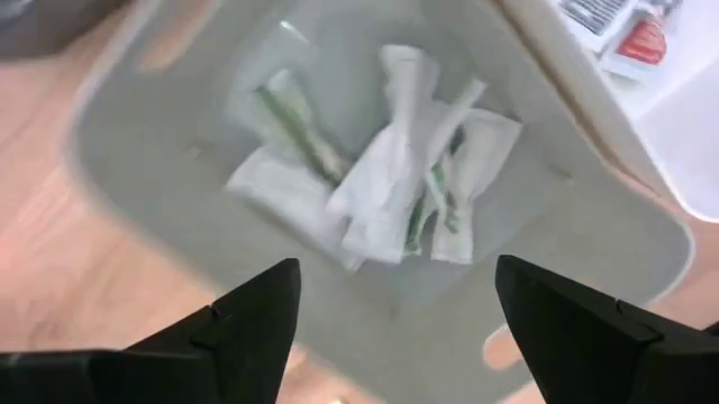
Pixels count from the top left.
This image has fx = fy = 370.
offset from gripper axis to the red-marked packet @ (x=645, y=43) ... 11.8 cm right; 6.9 cm up
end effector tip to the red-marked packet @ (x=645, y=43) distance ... 16.1 cm
